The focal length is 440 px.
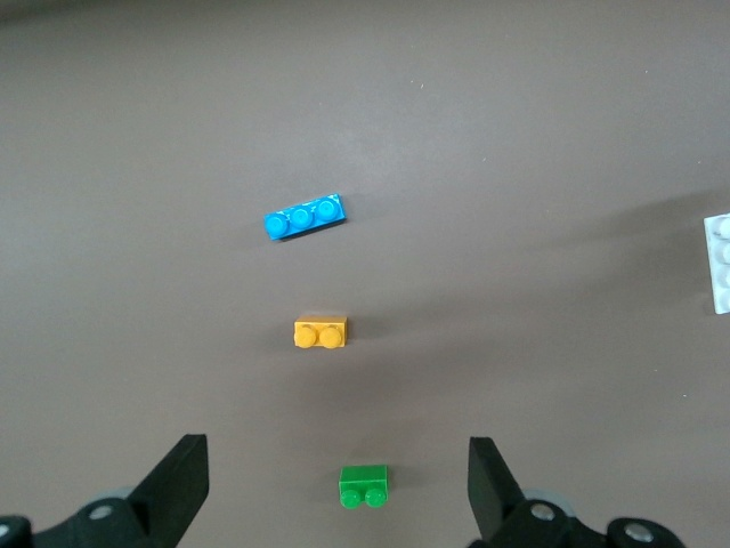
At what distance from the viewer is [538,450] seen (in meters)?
0.60

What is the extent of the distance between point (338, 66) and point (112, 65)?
28.4 centimetres

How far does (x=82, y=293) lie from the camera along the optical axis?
1.935ft

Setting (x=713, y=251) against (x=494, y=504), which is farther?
(x=713, y=251)

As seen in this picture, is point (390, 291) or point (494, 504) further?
point (390, 291)

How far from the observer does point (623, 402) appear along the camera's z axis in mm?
593

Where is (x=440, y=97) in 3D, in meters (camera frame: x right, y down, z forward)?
(0.090, -0.225, 0.546)

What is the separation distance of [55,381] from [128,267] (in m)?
0.20

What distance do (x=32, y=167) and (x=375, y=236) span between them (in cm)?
45.4

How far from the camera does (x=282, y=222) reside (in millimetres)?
525

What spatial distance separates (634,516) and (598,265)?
0.36 metres

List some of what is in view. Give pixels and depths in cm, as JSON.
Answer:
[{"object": "yellow block", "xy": [321, 333], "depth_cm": 54.5}, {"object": "green brick", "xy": [365, 486], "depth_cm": 57.5}]

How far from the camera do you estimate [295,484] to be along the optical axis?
620 millimetres

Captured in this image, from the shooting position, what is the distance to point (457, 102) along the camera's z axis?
0.55 m

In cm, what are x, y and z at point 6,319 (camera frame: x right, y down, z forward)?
(-49.3, 5.5, 59.6)

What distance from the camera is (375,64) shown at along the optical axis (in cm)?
54.2

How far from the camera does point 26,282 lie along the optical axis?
0.59 metres
